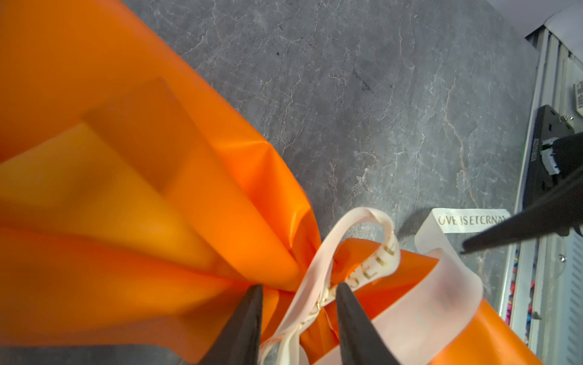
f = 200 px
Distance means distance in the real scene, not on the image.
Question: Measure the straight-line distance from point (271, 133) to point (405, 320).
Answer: 160 millimetres.

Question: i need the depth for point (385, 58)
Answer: 262 millimetres.

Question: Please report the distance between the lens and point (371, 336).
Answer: 64 millimetres.

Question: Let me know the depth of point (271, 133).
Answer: 193 millimetres.

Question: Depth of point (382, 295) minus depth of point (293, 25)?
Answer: -118 millimetres.

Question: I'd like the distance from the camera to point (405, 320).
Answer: 103 millimetres.

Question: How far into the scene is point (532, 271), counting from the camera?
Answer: 252 millimetres.

